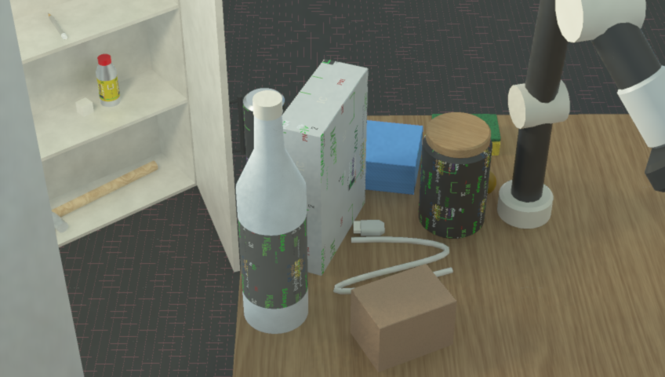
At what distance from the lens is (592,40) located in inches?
38.37

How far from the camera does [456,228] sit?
143.6 cm

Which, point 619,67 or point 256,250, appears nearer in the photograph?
point 619,67

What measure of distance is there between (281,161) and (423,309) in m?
0.230

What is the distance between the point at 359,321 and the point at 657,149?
434 millimetres

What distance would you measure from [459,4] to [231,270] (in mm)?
1341

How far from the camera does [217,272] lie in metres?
2.561

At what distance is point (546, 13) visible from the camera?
1278 mm

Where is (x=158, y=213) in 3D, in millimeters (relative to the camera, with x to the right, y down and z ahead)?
(-412, 59, 2721)

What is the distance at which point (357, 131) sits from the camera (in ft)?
4.599

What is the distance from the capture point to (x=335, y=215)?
1394 mm

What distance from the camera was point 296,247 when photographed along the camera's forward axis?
125.6cm

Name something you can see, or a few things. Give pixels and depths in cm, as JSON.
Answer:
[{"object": "jar", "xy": [455, 175], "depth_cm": 138.4}, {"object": "bottle", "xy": [272, 226], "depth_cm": 122.4}]

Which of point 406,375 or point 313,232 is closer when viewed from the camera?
point 406,375

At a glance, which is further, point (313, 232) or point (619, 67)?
point (313, 232)

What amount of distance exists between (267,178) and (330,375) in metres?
0.240

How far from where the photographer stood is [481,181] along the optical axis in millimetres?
1404

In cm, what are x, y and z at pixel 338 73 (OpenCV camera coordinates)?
(0.7, -13.7, 137.0)
